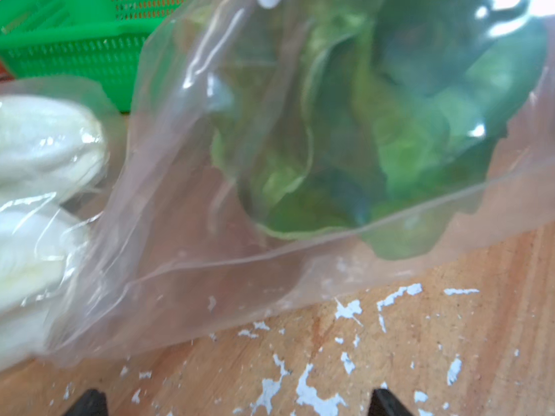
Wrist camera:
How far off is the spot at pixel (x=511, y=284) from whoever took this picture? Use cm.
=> 21 centimeters.
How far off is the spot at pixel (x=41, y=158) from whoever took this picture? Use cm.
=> 21 centimeters.
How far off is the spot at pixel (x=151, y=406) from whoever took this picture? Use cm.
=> 17 centimeters.
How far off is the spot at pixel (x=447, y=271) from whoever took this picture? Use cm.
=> 22 centimeters.
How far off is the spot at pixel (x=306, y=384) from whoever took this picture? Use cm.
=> 18 centimeters.
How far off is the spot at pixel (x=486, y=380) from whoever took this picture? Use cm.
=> 18 centimeters.
